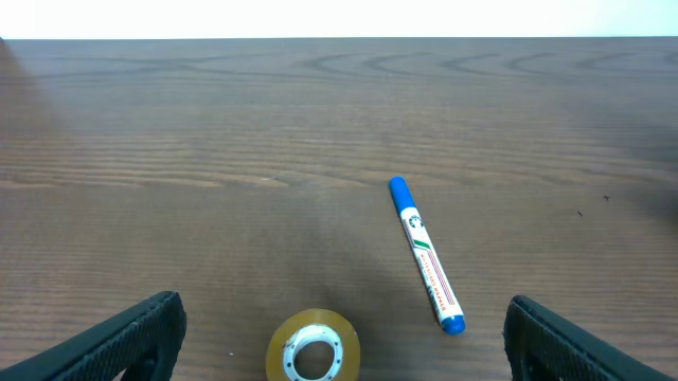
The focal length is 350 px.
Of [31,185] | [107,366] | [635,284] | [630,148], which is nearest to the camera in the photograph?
[107,366]

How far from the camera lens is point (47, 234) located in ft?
0.941

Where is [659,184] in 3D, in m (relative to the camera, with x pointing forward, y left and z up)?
(0.322, -0.301, 0.006)

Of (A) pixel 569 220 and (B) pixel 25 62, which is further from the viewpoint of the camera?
(B) pixel 25 62

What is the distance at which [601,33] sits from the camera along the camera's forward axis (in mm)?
564

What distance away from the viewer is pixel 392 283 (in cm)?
25.4

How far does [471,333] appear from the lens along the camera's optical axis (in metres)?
0.227

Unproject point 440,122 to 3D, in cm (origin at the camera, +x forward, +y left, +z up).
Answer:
(39.4, -11.3, 8.0)

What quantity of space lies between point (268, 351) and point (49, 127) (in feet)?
1.280

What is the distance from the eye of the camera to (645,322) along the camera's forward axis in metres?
0.231

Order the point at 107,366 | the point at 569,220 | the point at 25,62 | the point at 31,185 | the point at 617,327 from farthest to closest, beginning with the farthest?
the point at 25,62 > the point at 31,185 > the point at 569,220 > the point at 617,327 > the point at 107,366

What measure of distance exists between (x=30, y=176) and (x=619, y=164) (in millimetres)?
588

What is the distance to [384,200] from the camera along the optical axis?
311 millimetres

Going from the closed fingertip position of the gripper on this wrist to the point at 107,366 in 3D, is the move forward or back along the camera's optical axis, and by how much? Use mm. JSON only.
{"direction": "back", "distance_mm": 28}

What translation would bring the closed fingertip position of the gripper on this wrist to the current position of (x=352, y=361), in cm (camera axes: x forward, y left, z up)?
(10.5, -0.7, -6.6)

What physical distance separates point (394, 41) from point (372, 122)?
0.226 m

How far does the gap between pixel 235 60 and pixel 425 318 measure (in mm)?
443

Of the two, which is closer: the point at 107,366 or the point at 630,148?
the point at 107,366

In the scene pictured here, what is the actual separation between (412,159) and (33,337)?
33.1cm

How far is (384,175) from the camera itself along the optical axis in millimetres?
334

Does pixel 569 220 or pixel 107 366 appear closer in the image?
pixel 107 366

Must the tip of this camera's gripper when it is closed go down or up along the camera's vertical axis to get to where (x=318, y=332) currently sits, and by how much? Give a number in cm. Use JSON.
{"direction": "down", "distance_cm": 5.5}

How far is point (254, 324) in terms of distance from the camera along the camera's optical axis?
23.3 cm

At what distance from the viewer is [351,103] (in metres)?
0.422

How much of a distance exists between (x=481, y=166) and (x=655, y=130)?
0.220 m

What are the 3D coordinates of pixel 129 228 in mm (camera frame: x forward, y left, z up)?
(291, 180, -31)

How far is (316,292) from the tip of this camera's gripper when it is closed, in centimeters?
16.0
